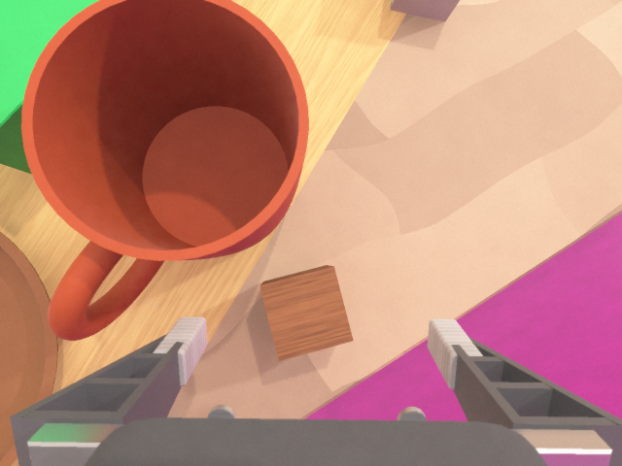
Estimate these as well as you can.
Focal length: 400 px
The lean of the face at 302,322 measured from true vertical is 90 degrees.
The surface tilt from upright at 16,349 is 90 degrees.
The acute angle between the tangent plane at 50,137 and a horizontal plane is 90 degrees.
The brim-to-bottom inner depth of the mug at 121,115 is 8 centimeters.
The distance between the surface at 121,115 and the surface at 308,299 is 10 centimeters.
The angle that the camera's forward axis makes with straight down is 5 degrees.
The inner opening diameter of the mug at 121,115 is 7 centimeters.
